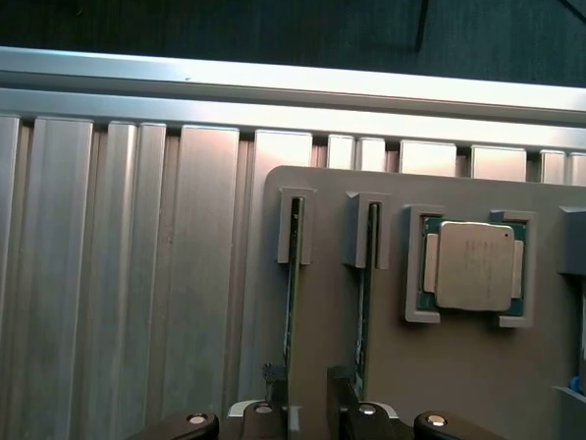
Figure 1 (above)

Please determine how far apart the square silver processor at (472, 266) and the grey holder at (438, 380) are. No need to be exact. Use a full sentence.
The vector from the square silver processor at (472, 266) to the grey holder at (438, 380) has a length of 6 cm.
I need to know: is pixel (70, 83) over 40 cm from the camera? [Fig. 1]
no
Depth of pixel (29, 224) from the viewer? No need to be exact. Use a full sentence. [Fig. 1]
Pixel (29, 224) sits 21 cm from the camera.
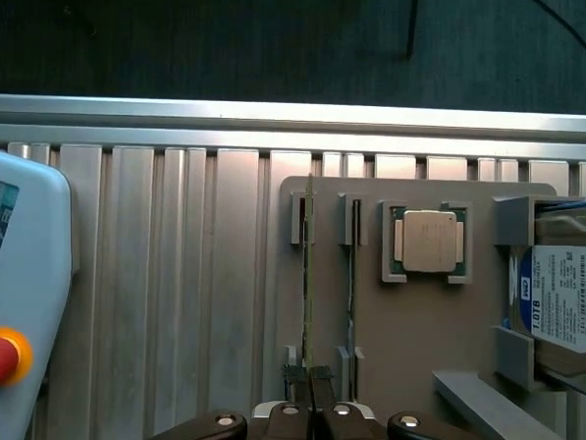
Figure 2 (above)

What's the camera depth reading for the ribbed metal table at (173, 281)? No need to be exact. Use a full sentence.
The photo places the ribbed metal table at (173, 281) at a depth of 29 cm.
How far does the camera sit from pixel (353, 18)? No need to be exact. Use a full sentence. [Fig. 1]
Relative to the camera, pixel (353, 18) sits at a depth of 109 cm.
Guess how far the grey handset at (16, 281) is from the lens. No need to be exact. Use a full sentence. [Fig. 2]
The grey handset at (16, 281) is at a depth of 24 cm.
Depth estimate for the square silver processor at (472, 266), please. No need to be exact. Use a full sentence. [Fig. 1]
Measured from the camera, the square silver processor at (472, 266) is 19 cm away.
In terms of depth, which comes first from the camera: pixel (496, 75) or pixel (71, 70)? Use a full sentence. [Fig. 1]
In the depth comparison of pixel (496, 75) and pixel (71, 70), the closer one is pixel (71, 70).
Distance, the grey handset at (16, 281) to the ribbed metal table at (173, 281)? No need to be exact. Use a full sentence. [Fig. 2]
distance from the grey handset at (16, 281) to the ribbed metal table at (173, 281) is roughly 10 cm
